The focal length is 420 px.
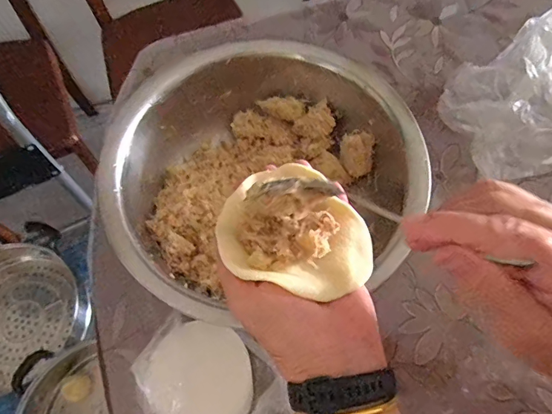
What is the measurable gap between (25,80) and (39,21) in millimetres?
167

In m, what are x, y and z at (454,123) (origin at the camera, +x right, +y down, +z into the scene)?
(0.230, -0.107, 0.540)

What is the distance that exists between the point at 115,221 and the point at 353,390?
0.271m

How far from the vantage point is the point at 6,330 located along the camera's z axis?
105.9 cm

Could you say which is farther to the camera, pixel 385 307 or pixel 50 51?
pixel 50 51

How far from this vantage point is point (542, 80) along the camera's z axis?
49.8 cm

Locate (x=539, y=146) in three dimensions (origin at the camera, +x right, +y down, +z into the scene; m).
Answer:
(0.333, -0.077, 0.530)

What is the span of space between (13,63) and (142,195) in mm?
965

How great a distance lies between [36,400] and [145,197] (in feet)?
2.394

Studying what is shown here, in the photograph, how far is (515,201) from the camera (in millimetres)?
217

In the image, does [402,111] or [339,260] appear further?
[402,111]

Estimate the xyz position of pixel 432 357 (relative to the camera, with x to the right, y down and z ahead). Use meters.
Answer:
(0.164, 0.158, 0.440)

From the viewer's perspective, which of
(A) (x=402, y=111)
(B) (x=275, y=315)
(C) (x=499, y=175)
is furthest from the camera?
(C) (x=499, y=175)

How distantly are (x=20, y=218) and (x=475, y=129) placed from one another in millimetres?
1239

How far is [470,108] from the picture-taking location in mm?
531

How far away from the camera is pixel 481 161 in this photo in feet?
1.709

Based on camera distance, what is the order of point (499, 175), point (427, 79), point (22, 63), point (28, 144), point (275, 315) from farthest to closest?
point (22, 63) > point (28, 144) > point (427, 79) > point (499, 175) > point (275, 315)

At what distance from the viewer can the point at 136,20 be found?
46.67 inches

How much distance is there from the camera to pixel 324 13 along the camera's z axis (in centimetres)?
66.8

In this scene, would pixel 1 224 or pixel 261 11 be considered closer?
pixel 1 224

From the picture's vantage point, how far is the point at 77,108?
1.289m

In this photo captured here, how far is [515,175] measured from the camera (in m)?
0.537

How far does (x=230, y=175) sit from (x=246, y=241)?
0.650 ft
